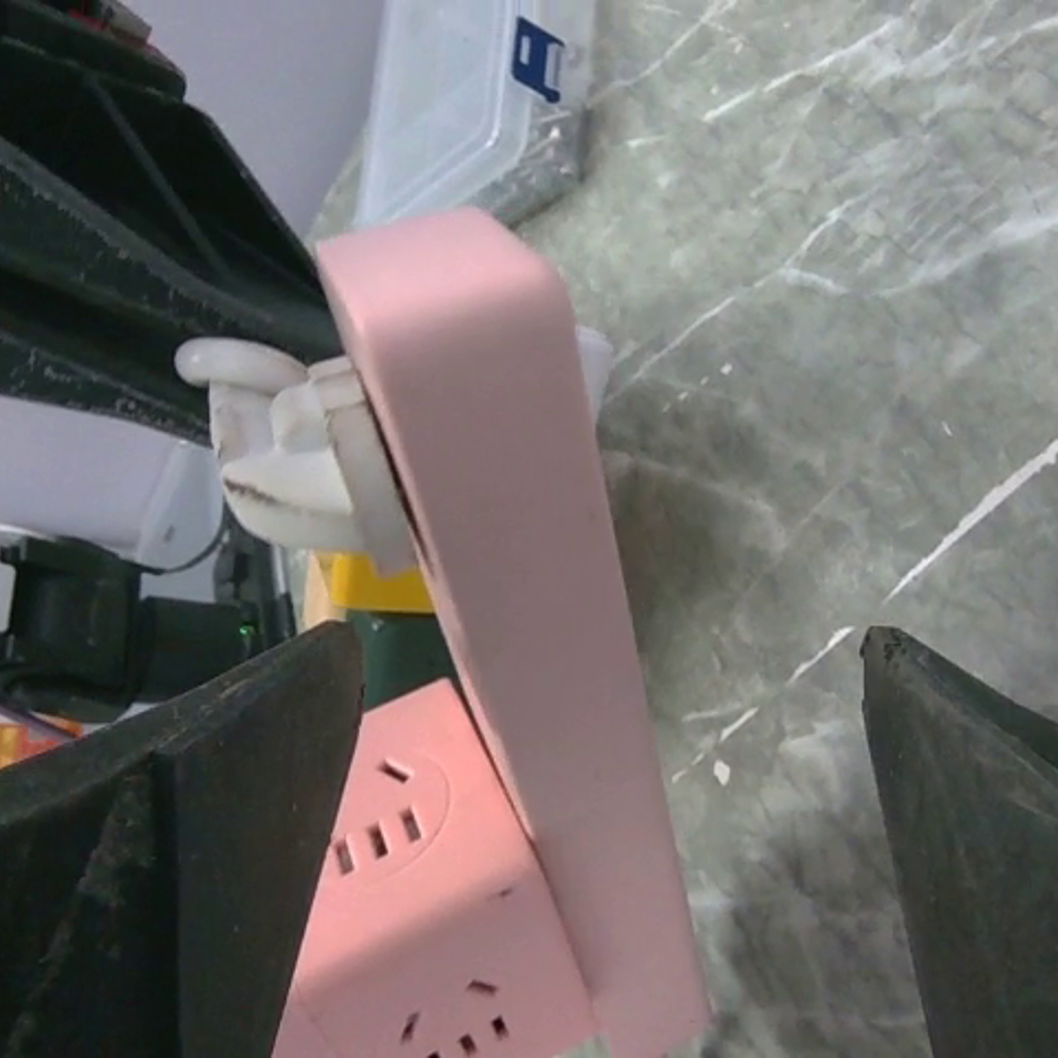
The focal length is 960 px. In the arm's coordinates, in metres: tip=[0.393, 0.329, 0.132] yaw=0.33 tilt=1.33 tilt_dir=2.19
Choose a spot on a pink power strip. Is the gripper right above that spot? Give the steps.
Pink power strip: pixel (501, 926)
Spot straight below the gripper: (608, 644)
Error right in the image ≈ -0.039 m
Error up in the image ≈ -0.044 m
Image right, in the arm's axes = (cos(yaw), sin(yaw)) = (cos(0.33), sin(0.33)) = (0.946, 0.324)
Image up, in the arm's axes = (-sin(yaw), cos(yaw)) = (-0.324, 0.946)
Move = error right × image right + error up × image up = -0.039 × (0.946, 0.324) + (-0.044) × (-0.324, 0.946) = (-0.023, -0.054) m
Target = tip + move = (0.393, 0.329) + (-0.023, -0.054) = (0.370, 0.275) m
Length of the move = √((-0.023)² + (-0.054)²) = 0.059 m
Lined up (within 0.02 m)? 0.059 ≥ 0.02, so no
